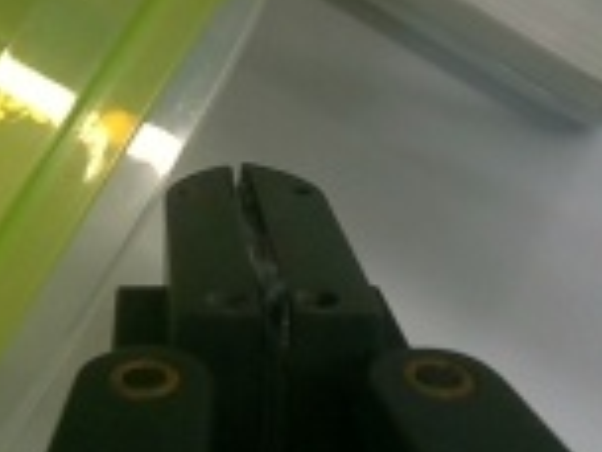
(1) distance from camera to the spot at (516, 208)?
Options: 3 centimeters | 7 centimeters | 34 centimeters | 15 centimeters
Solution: 15 centimeters
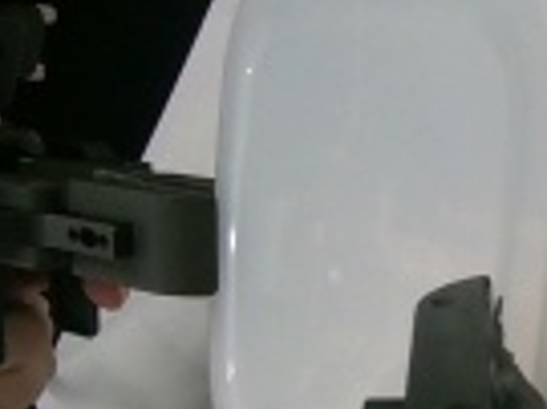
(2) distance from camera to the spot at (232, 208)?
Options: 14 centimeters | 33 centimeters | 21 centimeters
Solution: 21 centimeters
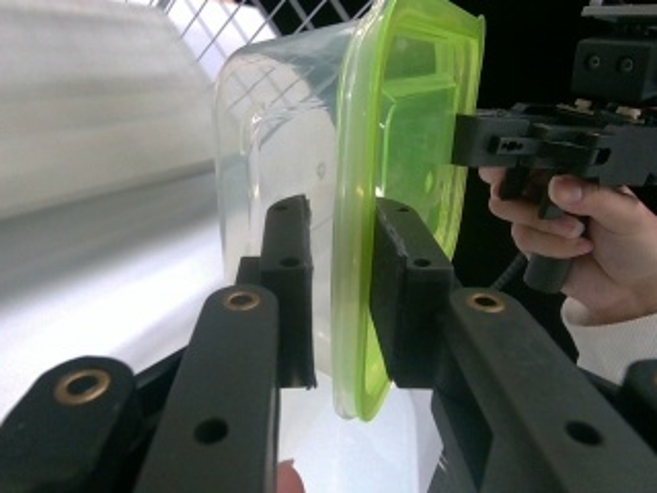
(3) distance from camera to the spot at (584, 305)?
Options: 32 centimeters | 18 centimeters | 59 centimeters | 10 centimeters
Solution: 32 centimeters
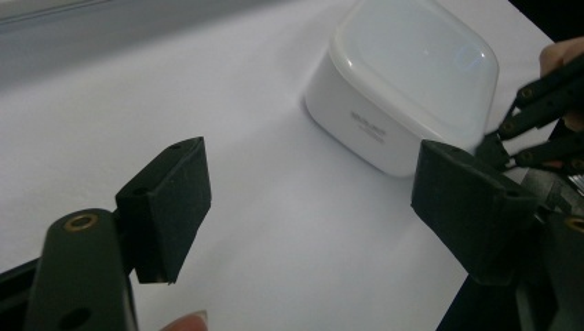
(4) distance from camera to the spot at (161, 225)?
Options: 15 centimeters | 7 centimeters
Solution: 7 centimeters
